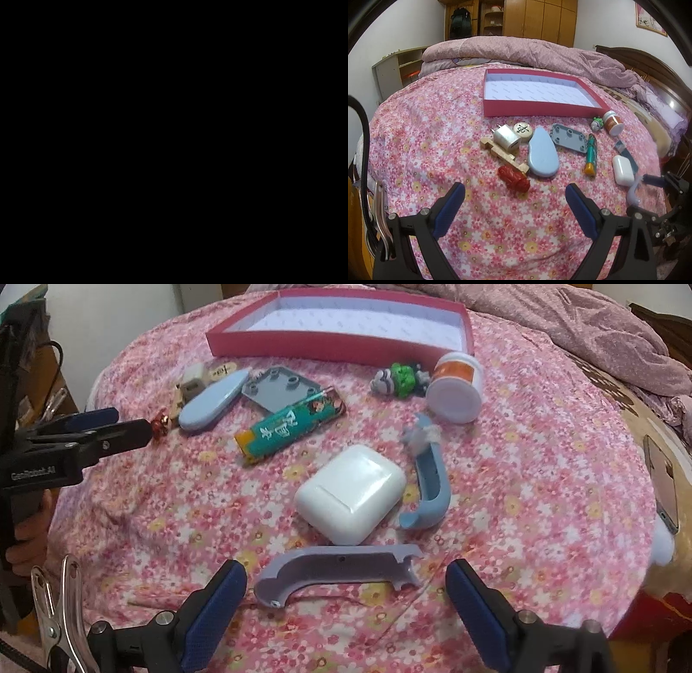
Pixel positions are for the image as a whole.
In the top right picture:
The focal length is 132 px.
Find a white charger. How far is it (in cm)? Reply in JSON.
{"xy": [507, 138], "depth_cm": 16.3}
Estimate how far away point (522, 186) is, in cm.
13.6
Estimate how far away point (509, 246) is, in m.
0.104
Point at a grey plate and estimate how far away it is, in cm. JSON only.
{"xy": [569, 138], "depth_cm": 20.3}
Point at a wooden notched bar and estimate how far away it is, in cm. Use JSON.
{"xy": [501, 154], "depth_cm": 16.3}
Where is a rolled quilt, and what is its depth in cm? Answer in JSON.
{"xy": [530, 51], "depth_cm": 65.4}
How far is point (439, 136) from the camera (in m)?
0.184
